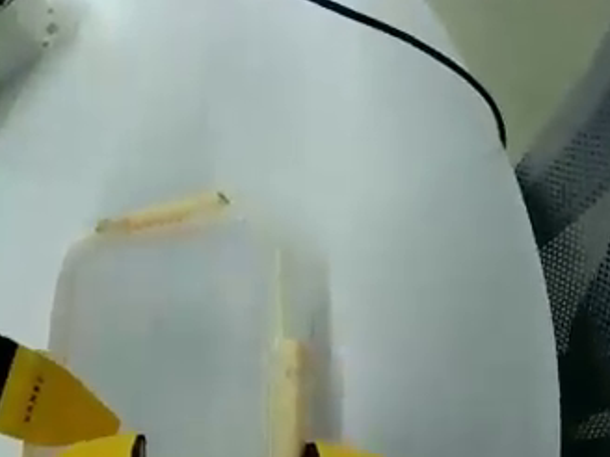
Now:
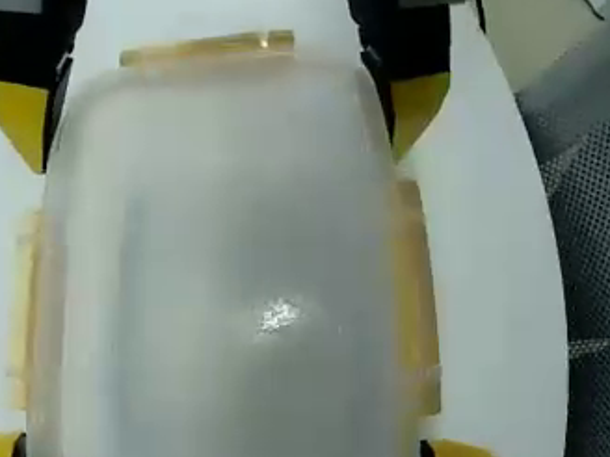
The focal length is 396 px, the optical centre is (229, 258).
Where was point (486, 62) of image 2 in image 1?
[482, 137]
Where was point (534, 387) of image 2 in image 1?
out of view
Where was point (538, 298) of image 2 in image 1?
[524, 397]
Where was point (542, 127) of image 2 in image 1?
[545, 200]
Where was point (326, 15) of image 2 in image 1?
[319, 120]
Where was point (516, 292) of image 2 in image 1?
[497, 394]
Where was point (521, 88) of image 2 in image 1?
[525, 152]
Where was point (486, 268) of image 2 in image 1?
[463, 373]
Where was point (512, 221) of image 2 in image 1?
[498, 319]
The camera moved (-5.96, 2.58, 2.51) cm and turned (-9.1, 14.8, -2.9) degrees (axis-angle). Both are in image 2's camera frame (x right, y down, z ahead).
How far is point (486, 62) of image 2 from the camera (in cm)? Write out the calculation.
Match in image 1: (482, 137)
Lens distortion: too large to triangulate
Depth ≈ 18.9 cm
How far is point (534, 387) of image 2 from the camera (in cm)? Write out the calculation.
Match in image 1: out of view, so can't triangulate
Depth ≈ 14.0 cm
